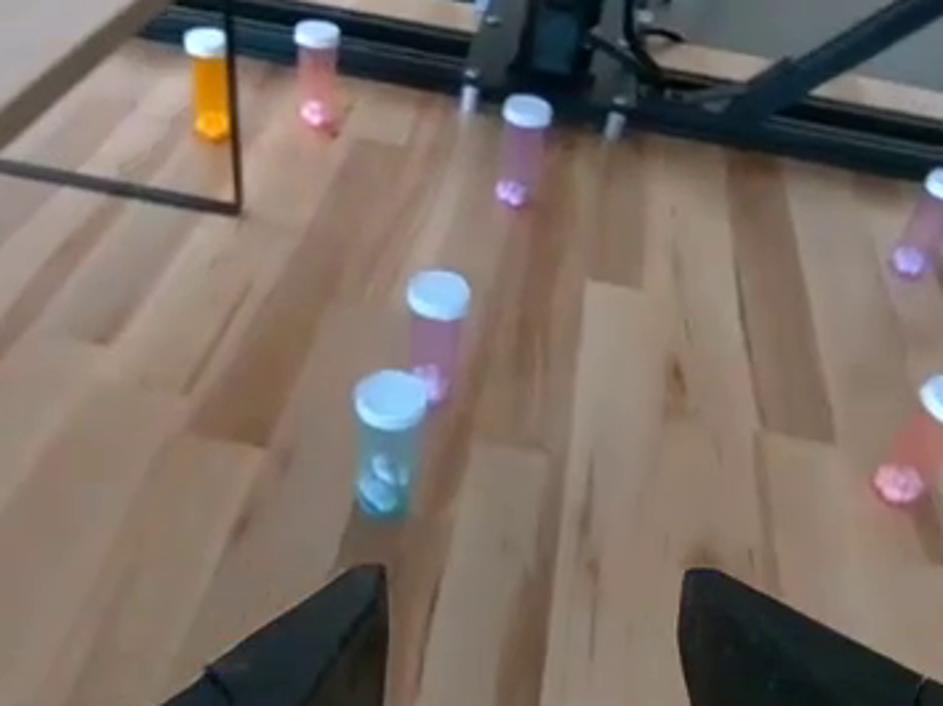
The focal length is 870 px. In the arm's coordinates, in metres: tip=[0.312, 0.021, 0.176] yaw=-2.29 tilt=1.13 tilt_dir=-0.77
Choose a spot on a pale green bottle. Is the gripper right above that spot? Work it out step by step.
Pale green bottle: at (390, 446)
Spot straight below the gripper: below the image
Error right in the image ≈ -0.026 m
Error up in the image ≈ 0.174 m
Image right, in the arm's axes = (cos(yaw), sin(yaw)) = (cos(-2.29), sin(-2.29)) = (-0.659, -0.752)
Image up, in the arm's axes = (-sin(yaw), cos(yaw)) = (0.752, -0.659)
Move = error right · image right + error up · image up = -0.026 · (-0.659, -0.752) + 0.174 · (0.752, -0.659) = (0.148, -0.095) m
New position = tip + move = (0.312, 0.021) + (0.148, -0.095) = (0.460, -0.074) m
Length of the move = √(0.148² + (-0.095)²) = 0.176 m
Lined up (within 0.02 m)? 0.176 ≥ 0.02, so no
